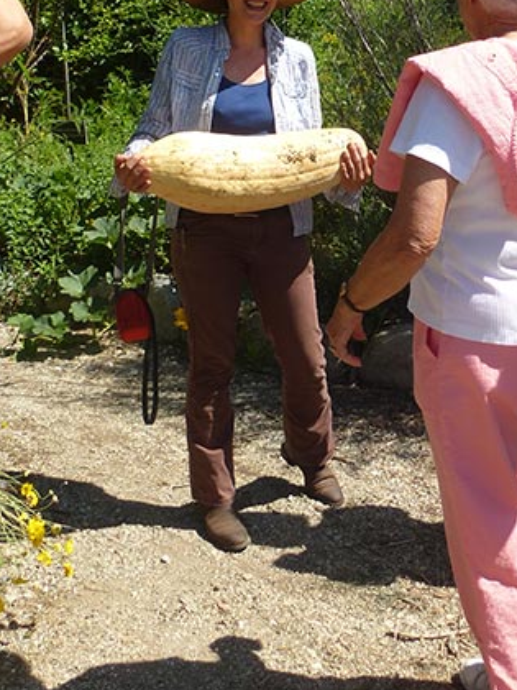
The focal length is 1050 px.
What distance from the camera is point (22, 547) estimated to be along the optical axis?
3.75 metres

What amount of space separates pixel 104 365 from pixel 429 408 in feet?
12.2

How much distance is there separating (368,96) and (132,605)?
3.12 m

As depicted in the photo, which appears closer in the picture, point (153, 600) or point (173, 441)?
point (153, 600)

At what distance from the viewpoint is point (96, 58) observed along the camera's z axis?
1043cm

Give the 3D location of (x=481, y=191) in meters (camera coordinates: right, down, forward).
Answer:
(0.50, -0.34, 2.30)

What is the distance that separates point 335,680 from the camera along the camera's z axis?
3.23m

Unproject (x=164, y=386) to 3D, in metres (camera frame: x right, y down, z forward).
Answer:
(-0.50, 0.21, 5.74)

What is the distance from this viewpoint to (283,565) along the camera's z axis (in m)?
3.89

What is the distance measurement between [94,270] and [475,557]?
14.6 feet

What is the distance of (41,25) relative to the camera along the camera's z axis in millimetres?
10063

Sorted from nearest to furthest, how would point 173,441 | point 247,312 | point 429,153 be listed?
point 429,153
point 173,441
point 247,312

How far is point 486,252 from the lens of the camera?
2346 millimetres

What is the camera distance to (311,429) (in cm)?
417

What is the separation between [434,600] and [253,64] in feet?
6.44

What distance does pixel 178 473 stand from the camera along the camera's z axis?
182 inches

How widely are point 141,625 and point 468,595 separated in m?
1.31

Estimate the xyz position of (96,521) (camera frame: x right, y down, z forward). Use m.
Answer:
(-0.61, 0.66, 4.17)

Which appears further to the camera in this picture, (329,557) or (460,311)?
(329,557)

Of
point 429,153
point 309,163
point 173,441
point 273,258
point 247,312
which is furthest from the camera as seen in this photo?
point 247,312

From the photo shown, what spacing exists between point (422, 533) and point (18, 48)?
3.04m

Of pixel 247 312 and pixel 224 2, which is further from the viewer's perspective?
pixel 247 312

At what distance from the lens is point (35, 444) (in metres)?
4.86
